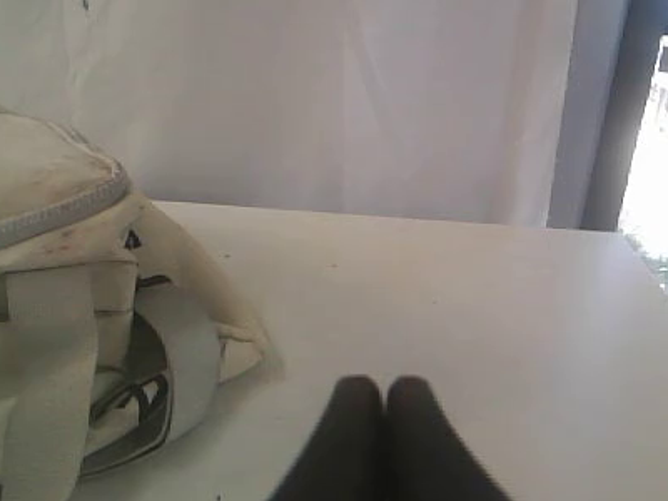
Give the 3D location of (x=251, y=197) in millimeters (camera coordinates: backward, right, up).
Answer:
(-817, -82, 52)

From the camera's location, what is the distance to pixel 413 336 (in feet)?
1.891

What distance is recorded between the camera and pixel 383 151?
2.626ft

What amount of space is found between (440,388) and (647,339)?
186mm

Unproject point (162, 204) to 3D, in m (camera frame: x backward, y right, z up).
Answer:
(-0.774, -0.159, 0.043)

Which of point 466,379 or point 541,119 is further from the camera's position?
point 541,119

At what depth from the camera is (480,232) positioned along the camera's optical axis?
0.775m

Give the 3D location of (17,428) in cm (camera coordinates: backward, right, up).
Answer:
(-38.7, -14.5, -8.2)

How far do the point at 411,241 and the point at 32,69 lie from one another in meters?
0.380

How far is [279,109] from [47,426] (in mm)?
456

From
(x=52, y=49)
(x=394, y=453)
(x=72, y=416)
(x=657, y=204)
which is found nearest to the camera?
(x=394, y=453)

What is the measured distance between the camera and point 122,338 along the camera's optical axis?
17.77 inches

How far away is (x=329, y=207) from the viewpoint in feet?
2.698

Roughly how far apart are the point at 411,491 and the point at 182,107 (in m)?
0.726

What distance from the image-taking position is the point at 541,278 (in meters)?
0.689

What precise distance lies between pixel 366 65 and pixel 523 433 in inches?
16.04

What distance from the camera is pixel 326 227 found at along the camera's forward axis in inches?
29.44

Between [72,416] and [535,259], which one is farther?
[535,259]

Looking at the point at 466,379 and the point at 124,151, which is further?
the point at 124,151

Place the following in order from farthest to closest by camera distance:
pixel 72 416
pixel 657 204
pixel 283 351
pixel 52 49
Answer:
pixel 657 204, pixel 52 49, pixel 283 351, pixel 72 416

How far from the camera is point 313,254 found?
0.690 m

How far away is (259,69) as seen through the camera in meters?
0.765

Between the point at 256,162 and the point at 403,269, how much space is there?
0.208 metres
